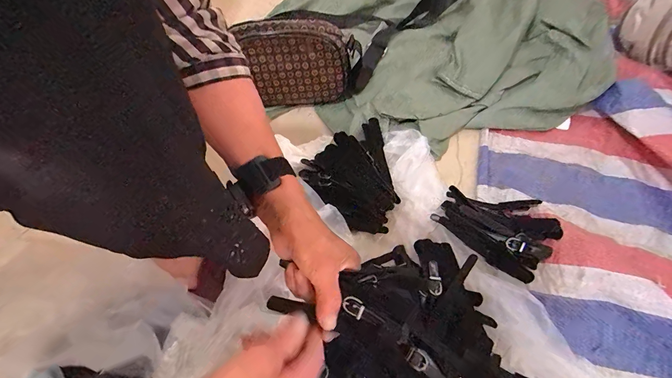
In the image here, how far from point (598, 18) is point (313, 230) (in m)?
0.66

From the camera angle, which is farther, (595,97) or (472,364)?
(595,97)

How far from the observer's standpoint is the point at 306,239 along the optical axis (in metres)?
0.29

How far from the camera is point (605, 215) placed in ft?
1.52

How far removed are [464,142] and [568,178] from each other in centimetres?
16.2

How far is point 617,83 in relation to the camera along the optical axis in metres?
0.52

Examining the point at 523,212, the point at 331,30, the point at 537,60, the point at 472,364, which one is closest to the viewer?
the point at 472,364

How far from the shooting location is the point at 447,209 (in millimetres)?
455

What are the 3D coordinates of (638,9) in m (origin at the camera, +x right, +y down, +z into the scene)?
(0.523, -0.311, 0.558)

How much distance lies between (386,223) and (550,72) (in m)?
0.41

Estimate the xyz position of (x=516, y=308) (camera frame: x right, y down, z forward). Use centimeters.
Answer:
(20.9, 13.9, 37.4)

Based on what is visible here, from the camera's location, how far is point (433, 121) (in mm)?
564

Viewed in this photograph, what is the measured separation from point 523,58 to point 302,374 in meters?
0.65

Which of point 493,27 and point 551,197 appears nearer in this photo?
point 551,197

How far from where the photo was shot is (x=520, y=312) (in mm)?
371

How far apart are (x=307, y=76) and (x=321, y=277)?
394 mm

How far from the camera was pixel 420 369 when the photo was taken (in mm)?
328

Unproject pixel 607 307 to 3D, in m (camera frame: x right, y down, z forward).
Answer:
(0.329, 0.145, 0.391)

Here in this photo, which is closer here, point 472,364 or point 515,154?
point 472,364

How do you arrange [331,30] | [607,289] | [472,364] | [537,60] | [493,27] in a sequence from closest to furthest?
[472,364], [607,289], [331,30], [537,60], [493,27]

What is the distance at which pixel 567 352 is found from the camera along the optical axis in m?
0.34

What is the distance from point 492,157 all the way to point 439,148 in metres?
0.09

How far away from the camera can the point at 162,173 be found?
0.842 feet
